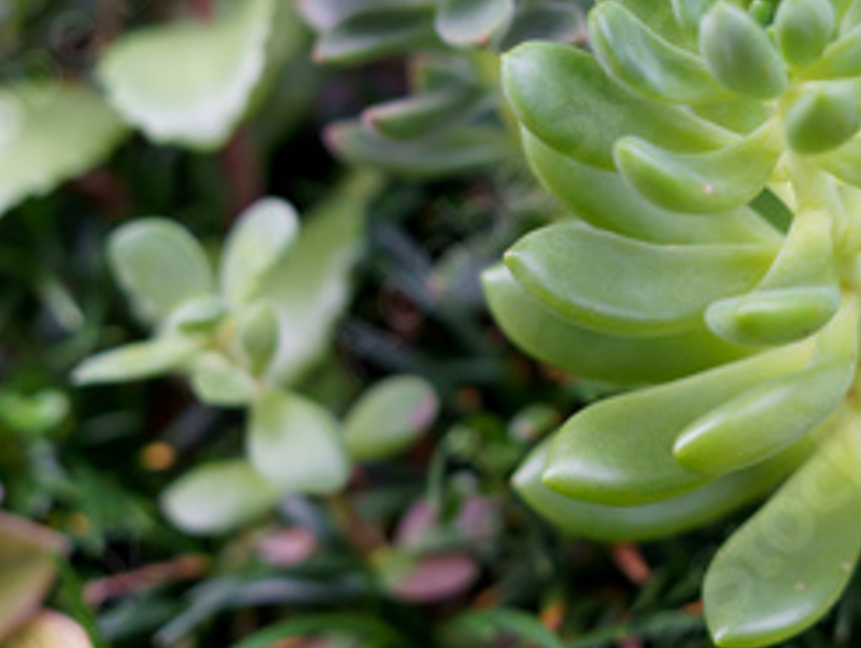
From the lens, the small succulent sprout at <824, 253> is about 250 mm away.
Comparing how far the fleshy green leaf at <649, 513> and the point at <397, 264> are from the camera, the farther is the point at <397, 264>.
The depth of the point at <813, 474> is 258 mm.
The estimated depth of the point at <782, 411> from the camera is 242 mm.
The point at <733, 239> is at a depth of 259 mm.
